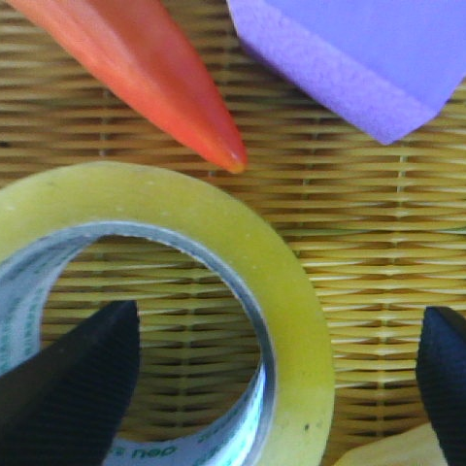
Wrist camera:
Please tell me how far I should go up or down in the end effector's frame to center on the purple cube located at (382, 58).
Should be 2.6 inches up.
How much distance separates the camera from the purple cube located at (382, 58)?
Its depth is about 4.3 inches.
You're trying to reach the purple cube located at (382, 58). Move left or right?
right
